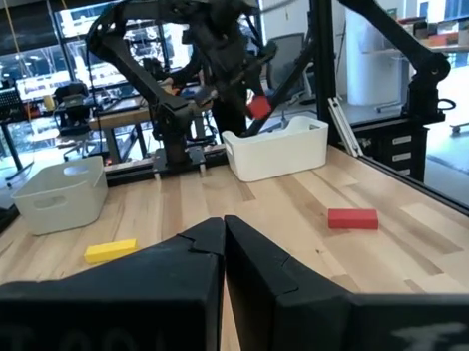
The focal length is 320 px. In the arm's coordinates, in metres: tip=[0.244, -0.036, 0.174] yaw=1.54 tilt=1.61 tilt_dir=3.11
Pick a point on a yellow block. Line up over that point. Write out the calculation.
Yellow block: pixel (102, 252)
Spot straight below the gripper: below the image
Error right in the image ≈ -0.169 m
Error up in the image ≈ 0.305 m
Image right, in the arm's axes = (cos(yaw), sin(yaw)) = (cos(1.54), sin(1.54)) = (0.031, 1.000)
Image up, in the arm's axes = (-sin(yaw), cos(yaw)) = (-1.000, 0.031)
Move = error right × image right + error up × image up = -0.169 × (0.031, 1.000) + 0.305 × (-1.000, 0.031) = (-0.310, -0.160) m
New position = tip + move = (0.244, -0.036) + (-0.310, -0.160) = (-0.066, -0.196) m
Length of the move = √((-0.310)² + (-0.160)²) = 0.349 m
Lined up to begin with (within 0.02 m)? 0.349 ≥ 0.02, so no
